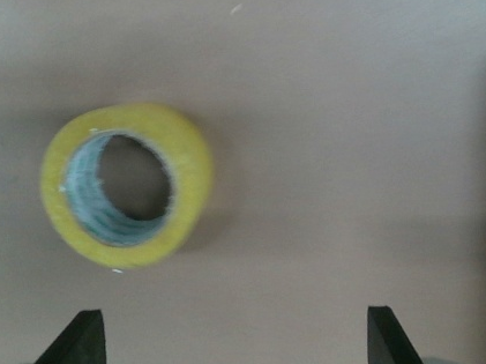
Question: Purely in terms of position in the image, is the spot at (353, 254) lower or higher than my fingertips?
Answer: higher

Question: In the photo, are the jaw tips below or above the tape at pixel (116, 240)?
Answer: below

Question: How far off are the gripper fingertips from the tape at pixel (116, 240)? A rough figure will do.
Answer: 0.17 meters

